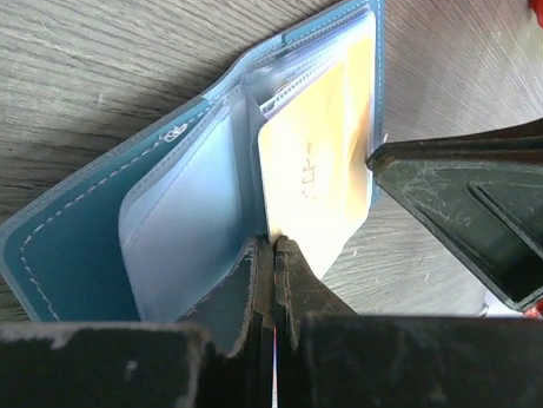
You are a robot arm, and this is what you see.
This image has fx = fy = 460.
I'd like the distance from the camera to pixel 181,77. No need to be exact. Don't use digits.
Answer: Twelve centimetres
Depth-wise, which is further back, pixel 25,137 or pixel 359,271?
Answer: Pixel 359,271
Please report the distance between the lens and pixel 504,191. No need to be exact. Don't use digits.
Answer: Seventeen centimetres
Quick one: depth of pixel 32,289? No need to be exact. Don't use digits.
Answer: Ten centimetres
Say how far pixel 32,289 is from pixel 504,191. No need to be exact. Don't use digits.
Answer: Sixteen centimetres
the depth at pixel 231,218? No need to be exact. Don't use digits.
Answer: Thirteen centimetres
